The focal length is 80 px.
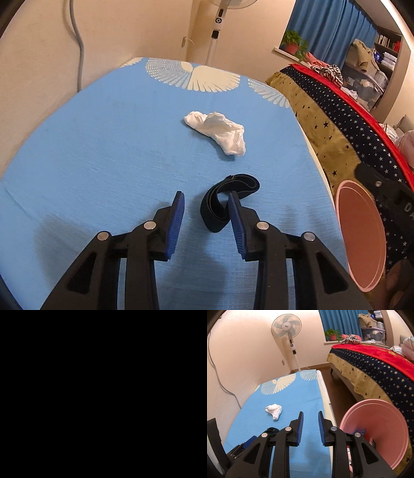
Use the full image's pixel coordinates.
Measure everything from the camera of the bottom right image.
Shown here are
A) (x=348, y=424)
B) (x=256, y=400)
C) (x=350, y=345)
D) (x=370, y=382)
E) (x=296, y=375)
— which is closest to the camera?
(x=348, y=424)

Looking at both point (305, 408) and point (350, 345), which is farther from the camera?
point (350, 345)

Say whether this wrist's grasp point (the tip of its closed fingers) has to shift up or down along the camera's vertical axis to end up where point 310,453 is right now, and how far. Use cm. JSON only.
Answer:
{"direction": "down", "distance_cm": 8.7}

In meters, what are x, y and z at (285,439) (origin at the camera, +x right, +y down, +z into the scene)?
(-0.023, 0.040, 0.062)

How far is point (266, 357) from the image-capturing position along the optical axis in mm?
694

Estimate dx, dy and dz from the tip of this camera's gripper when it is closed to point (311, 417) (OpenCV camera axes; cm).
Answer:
(0.1, 2.7, 8.7)

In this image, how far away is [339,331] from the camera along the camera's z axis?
146.0 centimetres

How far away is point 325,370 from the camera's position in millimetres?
1356

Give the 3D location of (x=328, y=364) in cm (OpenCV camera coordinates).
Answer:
(34.7, -59.6, 145.0)

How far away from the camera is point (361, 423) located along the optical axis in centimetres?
26.8

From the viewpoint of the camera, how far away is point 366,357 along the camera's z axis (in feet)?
0.953

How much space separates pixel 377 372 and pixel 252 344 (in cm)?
86.9

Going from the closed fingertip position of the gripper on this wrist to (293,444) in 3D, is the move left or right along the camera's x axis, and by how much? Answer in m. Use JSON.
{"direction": "left", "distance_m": 0.017}

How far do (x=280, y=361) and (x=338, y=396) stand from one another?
0.943 m

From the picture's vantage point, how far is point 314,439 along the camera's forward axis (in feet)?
0.530

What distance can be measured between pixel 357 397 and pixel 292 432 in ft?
1.689

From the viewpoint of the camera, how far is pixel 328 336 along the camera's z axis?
1.312m

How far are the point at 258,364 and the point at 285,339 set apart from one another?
0.706 m

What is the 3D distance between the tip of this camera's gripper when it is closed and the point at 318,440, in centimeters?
7.2

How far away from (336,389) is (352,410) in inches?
28.55

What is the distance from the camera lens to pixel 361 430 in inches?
11.41

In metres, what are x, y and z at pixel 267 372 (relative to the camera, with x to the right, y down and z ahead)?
(-0.434, -0.230, 0.708)

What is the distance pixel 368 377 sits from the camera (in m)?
0.303

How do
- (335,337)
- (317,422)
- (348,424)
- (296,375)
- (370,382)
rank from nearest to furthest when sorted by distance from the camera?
(317,422), (348,424), (370,382), (296,375), (335,337)

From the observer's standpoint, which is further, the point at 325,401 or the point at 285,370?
the point at 285,370

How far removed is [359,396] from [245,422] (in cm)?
62.9

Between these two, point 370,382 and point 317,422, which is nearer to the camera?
point 317,422
